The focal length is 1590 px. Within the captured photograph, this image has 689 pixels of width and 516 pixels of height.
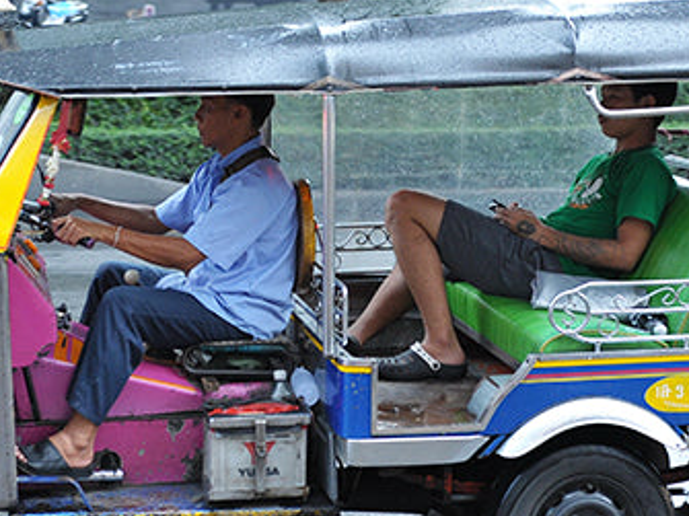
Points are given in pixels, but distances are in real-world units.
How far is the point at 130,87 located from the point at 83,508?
1339 mm

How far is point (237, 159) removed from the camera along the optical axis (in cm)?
548

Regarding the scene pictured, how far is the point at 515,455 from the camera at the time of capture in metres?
4.92

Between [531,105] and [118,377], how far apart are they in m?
2.55

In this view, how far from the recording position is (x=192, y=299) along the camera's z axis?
5.30 meters

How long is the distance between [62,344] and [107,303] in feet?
0.91

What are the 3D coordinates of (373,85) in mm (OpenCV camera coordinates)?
(86, -514, 4726)

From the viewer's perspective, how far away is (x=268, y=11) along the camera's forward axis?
5343 millimetres

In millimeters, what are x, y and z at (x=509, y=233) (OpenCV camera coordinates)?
(579, -87, 5591)

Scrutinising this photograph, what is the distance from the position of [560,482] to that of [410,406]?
22.8 inches

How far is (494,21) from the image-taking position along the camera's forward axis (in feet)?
16.1

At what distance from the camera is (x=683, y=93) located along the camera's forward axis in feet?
42.8

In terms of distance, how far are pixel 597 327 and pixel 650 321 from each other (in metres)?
0.24

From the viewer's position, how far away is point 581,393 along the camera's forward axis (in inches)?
199

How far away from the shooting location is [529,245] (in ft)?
18.3

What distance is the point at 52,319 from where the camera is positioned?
16.7 ft

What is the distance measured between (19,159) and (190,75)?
0.61 meters

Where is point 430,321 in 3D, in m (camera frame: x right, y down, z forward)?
(0.30, 0.22, 5.50)
